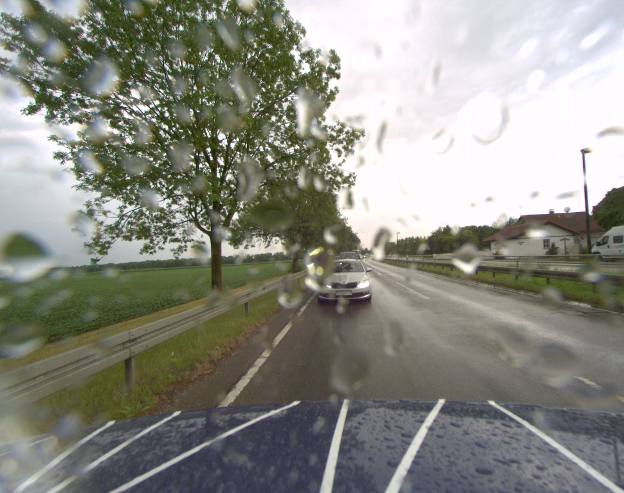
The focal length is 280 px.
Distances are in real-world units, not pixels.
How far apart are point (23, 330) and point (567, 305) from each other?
70.8 ft

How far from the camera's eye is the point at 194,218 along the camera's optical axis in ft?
53.1

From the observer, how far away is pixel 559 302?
25.9 ft

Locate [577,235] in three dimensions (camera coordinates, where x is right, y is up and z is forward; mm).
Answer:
(41189, 1738, 38615)

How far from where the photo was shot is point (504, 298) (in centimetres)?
1175

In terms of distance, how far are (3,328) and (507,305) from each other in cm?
2060

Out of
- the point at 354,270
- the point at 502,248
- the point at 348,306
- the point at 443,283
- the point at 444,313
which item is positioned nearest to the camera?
the point at 444,313

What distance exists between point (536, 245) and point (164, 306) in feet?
131

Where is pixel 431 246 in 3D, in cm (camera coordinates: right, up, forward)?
(2919, 0, 6511)

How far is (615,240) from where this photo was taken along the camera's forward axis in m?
17.8

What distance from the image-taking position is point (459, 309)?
755 centimetres

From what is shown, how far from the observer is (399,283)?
14.7 m

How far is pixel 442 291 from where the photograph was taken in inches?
438

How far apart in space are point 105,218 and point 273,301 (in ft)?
23.7

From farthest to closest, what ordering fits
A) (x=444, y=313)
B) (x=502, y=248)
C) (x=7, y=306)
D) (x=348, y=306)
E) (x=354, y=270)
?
(x=502, y=248) > (x=7, y=306) > (x=354, y=270) > (x=348, y=306) > (x=444, y=313)

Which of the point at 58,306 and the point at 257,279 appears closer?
the point at 58,306

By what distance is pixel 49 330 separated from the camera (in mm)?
13774

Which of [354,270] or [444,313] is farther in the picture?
[354,270]

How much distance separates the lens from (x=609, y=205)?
20.9 metres

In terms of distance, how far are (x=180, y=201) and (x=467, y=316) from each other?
1399cm

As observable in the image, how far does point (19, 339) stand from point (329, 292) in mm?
12664

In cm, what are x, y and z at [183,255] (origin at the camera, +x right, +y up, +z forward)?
(-723, -59, 1736)

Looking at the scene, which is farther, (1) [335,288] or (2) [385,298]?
(2) [385,298]
